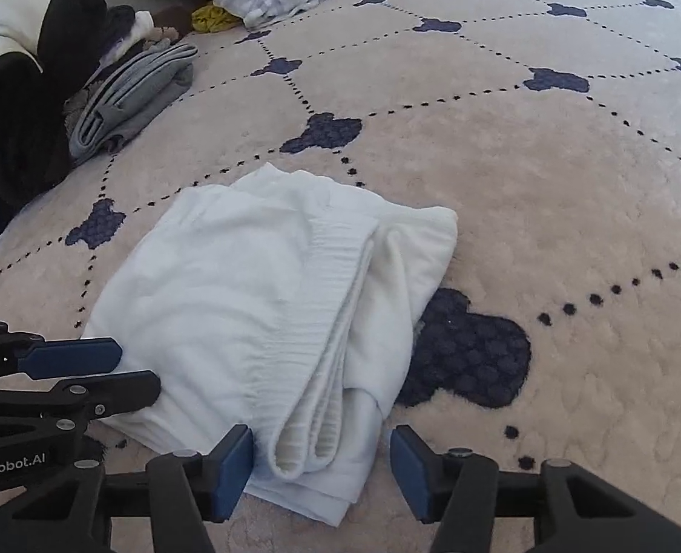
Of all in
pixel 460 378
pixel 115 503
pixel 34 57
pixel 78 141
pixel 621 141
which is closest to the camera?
pixel 115 503

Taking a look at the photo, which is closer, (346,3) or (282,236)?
(282,236)

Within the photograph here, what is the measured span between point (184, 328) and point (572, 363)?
173mm

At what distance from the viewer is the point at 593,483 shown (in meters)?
0.072

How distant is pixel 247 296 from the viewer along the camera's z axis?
0.198m

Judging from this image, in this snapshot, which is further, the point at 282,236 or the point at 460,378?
the point at 282,236

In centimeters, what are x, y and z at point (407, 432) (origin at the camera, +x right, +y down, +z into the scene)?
(1.9, 4.3, 11.8)

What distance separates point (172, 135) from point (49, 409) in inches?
14.01

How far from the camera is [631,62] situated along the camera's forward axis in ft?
1.175

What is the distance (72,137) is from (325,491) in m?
0.507

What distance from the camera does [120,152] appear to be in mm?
444

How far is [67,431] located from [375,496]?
0.371 feet

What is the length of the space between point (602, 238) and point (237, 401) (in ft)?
0.645

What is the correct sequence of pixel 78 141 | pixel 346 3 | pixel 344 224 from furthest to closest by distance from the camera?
1. pixel 346 3
2. pixel 78 141
3. pixel 344 224

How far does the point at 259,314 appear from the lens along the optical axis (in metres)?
0.189

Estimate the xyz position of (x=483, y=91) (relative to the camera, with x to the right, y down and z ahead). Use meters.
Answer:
(0.119, -0.156, 0.341)

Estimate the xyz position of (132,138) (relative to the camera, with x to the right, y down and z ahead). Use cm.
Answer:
(-23.5, -16.5, 46.3)

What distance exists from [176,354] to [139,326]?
0.125 ft

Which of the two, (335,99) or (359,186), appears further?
(335,99)

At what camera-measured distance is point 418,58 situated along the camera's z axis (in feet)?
1.374

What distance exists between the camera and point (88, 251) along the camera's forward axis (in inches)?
12.77

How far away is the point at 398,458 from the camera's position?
113 millimetres

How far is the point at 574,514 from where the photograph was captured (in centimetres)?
6.1
